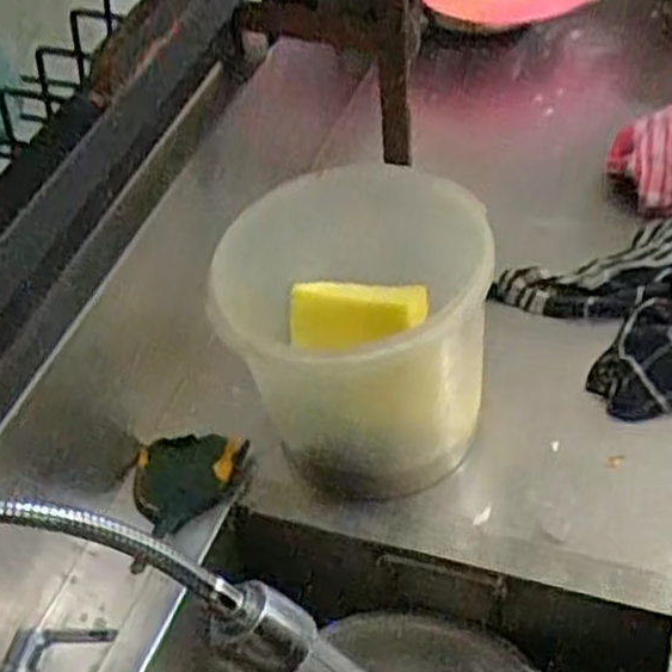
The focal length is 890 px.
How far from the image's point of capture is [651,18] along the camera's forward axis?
117.6cm

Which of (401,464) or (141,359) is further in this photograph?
(141,359)

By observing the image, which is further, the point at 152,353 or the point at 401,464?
the point at 152,353

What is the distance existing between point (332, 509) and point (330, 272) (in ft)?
0.71

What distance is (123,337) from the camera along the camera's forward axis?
0.81m

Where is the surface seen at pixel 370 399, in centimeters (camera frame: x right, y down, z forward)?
(2.5, 4.5, 63.3)

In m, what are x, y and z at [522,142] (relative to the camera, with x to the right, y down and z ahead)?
(0.237, -0.243, 1.158)

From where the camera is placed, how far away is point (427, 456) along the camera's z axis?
0.70 meters

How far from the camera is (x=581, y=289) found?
0.85 m

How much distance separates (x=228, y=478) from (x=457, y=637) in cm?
24.4

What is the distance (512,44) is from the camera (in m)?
1.14

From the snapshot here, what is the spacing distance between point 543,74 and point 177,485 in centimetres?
70.5

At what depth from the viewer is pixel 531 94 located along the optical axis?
1.12 m

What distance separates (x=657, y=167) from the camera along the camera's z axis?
0.93 m

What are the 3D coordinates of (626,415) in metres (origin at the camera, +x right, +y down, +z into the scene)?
(0.248, 0.068, 0.751)

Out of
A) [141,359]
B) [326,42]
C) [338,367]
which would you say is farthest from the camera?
[326,42]

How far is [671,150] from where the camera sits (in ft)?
3.08

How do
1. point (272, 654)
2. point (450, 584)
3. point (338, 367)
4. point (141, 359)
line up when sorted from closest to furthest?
point (272, 654) → point (338, 367) → point (450, 584) → point (141, 359)

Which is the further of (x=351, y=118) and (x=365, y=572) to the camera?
(x=351, y=118)

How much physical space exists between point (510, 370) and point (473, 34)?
1.819ft

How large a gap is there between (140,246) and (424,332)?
31.6 centimetres

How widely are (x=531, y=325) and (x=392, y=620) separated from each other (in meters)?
0.30

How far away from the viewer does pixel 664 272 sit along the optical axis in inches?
32.93
